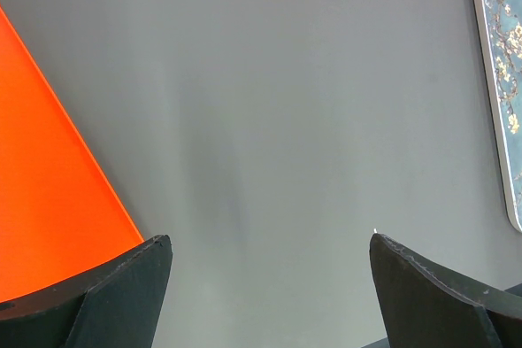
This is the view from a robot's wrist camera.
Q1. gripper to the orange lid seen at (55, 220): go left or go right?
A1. left

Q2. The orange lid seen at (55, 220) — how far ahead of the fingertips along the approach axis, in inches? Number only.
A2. 2.8

